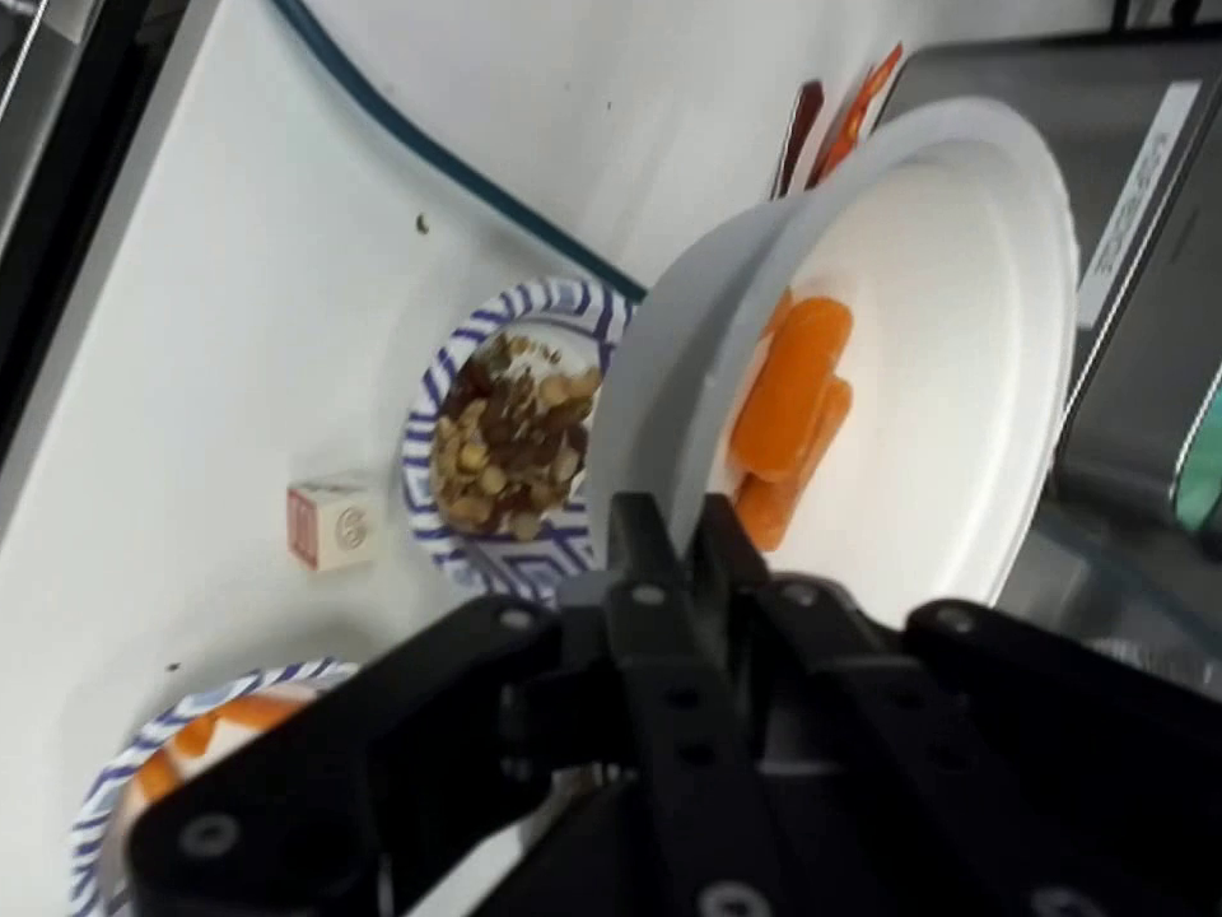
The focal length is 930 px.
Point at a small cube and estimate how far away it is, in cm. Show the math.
Location: (329, 501)
Edge pixels: (288, 526), (376, 520)
Apparent span = sqrt((376 - 288)**2 + (526 - 520)**2) = 88 px
Physical span ~ 3.7 cm
Depth = focal length * physical span / apparent span = 930 * 3.7 / 88 = 39.1 cm
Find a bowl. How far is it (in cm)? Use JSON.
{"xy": [567, 313], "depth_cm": 41.7}
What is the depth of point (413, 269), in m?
0.39
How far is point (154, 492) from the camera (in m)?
0.36
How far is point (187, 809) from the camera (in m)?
0.09
